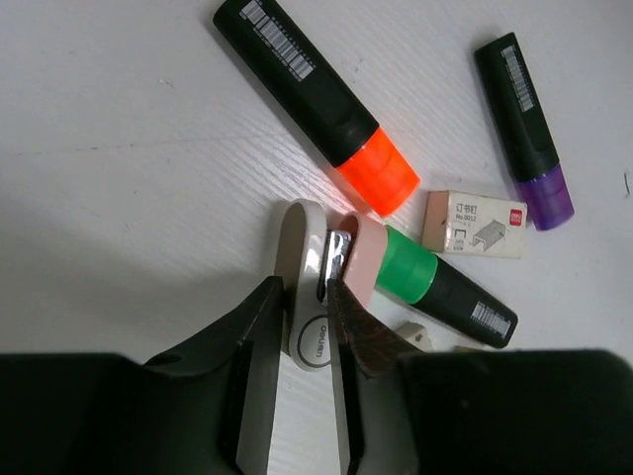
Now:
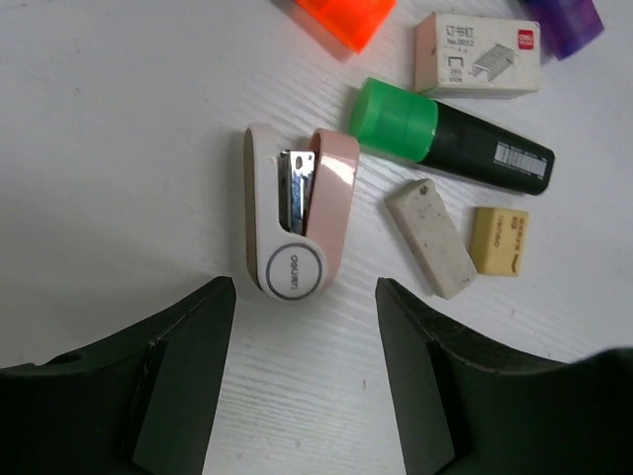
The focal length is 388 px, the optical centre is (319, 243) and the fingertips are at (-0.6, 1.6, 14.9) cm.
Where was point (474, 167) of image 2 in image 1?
[454, 318]
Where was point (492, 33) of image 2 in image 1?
[491, 211]
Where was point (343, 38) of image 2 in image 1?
[373, 203]
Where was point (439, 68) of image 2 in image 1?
[447, 238]
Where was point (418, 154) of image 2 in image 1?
[414, 298]
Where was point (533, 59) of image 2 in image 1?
[520, 233]
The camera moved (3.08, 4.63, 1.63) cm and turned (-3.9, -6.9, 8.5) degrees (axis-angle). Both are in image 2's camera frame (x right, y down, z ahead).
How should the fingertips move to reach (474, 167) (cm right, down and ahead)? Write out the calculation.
Same point in image 1: (454, 318)
Lens distortion: small
Corrected for the turn = (454, 318) rotated by (3.9, 6.9, -8.5) degrees = (516, 269)
Shift in y = 269 − 167 = 102 px
Pixels from centre = 269 − 243 = 26 px
Depth = (focal length × move down − pixels from centre × move ahead) / shift = (388 × 4.63 − 26 × 1.63) / 102 = (1796.44 − 42.38) / 102 = 1754.06 / 102 = 17.2 cm
Right of the camera = (x − centre x) × depth / focal length = (474 − 319) × 17.2 / 388 = 6.9 cm
Down from the camera = (y − centre y) × depth / focal length = (167 − 243) × 17.2 / 388 = -3.4 cm
From the fingertips = (right, down, depth) − fingertips = (6.9, -3.4, 17.2) − (-0.6, 1.6, 14.9) = (7.5, -5.0, 2.3) cm
Between the fingers? no
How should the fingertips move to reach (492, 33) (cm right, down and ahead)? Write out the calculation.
Same point in image 1: (491, 211)
Lens distortion: small
Corrected for the turn = (491, 211) rotated by (3.9, 6.9, -8.5) degrees = (543, 151)
Shift in y = 151 − 33 = 118 px
Pixels from centre = 151 − 243 = -92 px
Depth = (focal length × move down − pixels from centre × move ahead) / shift = (388 × 4.63 − (-92) × 1.63) / 118 = (1796.44 − (-149.96)) / 118 = 1946.4 / 118 = 16.5 cm
Right of the camera = (x − centre x) × depth / focal length = (492 − 319) × 16.5 / 388 = 7.4 cm
Down from the camera = (y − centre y) × depth / focal length = (33 − 243) × 16.5 / 388 = -8.9 cm
From the fingertips = (right, down, depth) − fingertips = (7.4, -8.9, 16.5) − (-0.6, 1.6, 14.9) = (8.0, -10.5, 1.6) cm
Between the fingers? no
